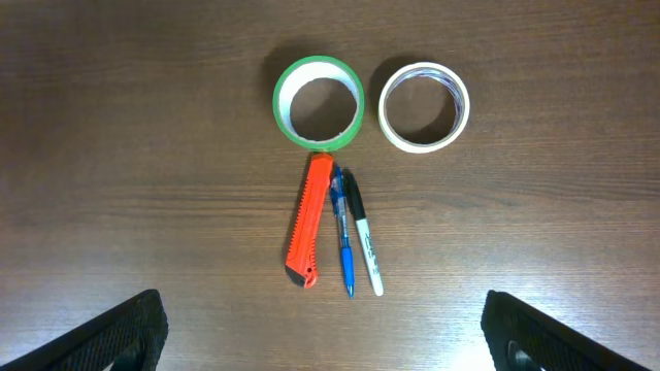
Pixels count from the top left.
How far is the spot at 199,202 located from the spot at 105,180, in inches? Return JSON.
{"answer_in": 4.8}

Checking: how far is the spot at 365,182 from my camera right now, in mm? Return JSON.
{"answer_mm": 374}

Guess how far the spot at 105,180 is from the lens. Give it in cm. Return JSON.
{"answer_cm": 40.4}

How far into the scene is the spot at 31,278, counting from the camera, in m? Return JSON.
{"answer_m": 0.414}

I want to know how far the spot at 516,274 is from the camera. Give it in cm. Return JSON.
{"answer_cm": 36.0}

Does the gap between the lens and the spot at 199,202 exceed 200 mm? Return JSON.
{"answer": true}

